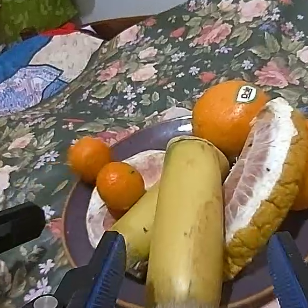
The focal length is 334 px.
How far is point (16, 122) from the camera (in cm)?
37.9
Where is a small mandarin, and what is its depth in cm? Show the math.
Location: (121, 185)
Edge pixels: (103, 201), (135, 169)
Size in pixels = √((135 - 103)² + (201 - 169)²) = 45 px
Real size ≈ 3.0 cm
Depth = focal length · real size / size in pixels = 334 · 3.0 / 45 = 22.3 cm
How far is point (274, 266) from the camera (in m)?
0.105
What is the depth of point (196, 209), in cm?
16.1
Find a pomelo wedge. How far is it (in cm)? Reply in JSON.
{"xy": [269, 180], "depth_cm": 16.8}
